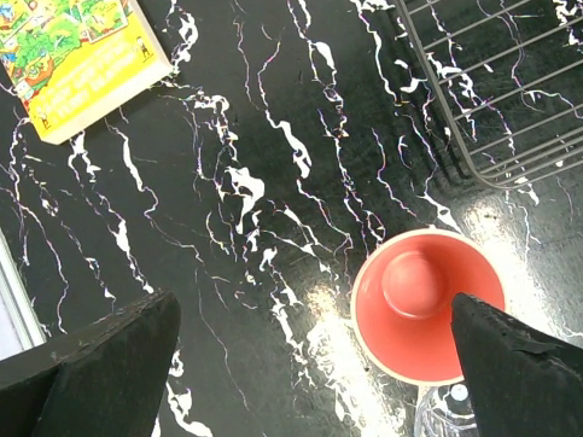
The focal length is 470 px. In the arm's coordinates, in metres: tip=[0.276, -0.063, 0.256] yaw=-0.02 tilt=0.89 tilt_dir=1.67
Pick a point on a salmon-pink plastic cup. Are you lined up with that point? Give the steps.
Salmon-pink plastic cup: pixel (408, 284)
Spot straight below the gripper: (363, 268)
Error right in the picture ≈ 0.037 m
Error up in the picture ≈ -0.012 m
Picture right, in the arm's axes = (cos(yaw), sin(yaw)) = (cos(-0.02), sin(-0.02)) = (1.000, -0.020)
Picture up, in the arm's axes = (-sin(yaw), cos(yaw)) = (0.020, 1.000)
Move = error right * picture right + error up * picture up = 0.037 * (1.000, -0.020) + (-0.012) * (0.020, 1.000) = (0.037, -0.013) m
New position = tip + move = (0.276, -0.063) + (0.037, -0.013) = (0.313, -0.076) m
Distance to move = sqrt(0.037^2 + (-0.013)^2) = 0.039 m
Lined up (within 0.02 m)? 0.039 >= 0.02, so no
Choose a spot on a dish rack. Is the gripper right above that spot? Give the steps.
Dish rack: pixel (560, 54)
Spot straight below the gripper: (363, 268)
Error right in the picture ≈ 0.155 m
Error up in the picture ≈ 0.172 m
Picture right, in the arm's axes = (cos(yaw), sin(yaw)) = (cos(-0.02), sin(-0.02)) = (1.000, -0.020)
Picture up, in the arm's axes = (-sin(yaw), cos(yaw)) = (0.020, 1.000)
Move = error right * picture right + error up * picture up = 0.155 * (1.000, -0.020) + 0.172 * (0.020, 1.000) = (0.158, 0.169) m
New position = tip + move = (0.276, -0.063) + (0.158, 0.169) = (0.434, 0.106) m
Distance to move = sqrt(0.158^2 + 0.169^2) = 0.231 m
Lined up (within 0.02 m)? 0.231 >= 0.02, so no
